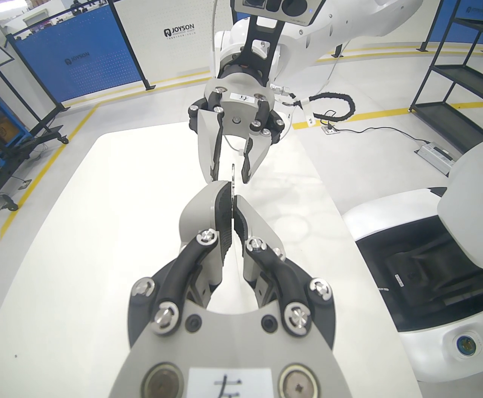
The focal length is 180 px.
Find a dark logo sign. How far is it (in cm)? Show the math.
Position in the image: (186, 29)
Edges: (164, 34), (194, 28)
Size in the image = √((194 - 164)² + (34 - 28)²) = 31 px
Real size ≈ 40.4 cm
Depth = focal length × real size / size in the image = 180 × 40.4 / 31 = 234.6 cm
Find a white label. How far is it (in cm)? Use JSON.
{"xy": [205, 381], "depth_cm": 4.9}
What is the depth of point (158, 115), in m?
2.173
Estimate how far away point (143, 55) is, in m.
2.447
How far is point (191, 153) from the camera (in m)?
0.457
